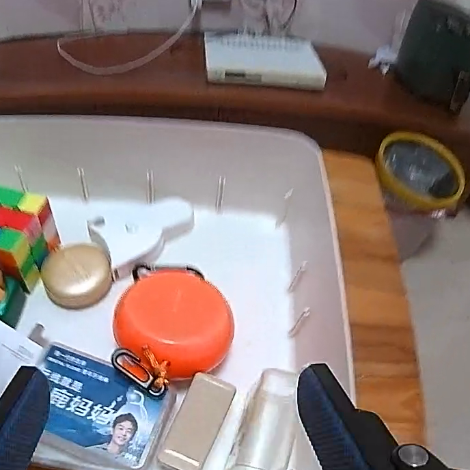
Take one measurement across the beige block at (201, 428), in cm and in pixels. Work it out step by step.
Physical size ≈ 2.5 cm
Endpoints: (175, 415), (217, 436)
Apparent size = √((217 - 175)² + (436 - 415)²) = 47 px
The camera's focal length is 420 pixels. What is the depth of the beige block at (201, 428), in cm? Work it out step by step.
Depth = focal length × physical size / apparent size = 420 × 2.5 / 47 = 22.3 cm
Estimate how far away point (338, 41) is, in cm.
117.3
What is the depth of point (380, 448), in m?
0.076
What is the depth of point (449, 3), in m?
0.911
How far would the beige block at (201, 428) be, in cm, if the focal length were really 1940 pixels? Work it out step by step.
Depth = focal length × physical size / apparent size = 1940 × 2.5 / 47 = 103.2 cm
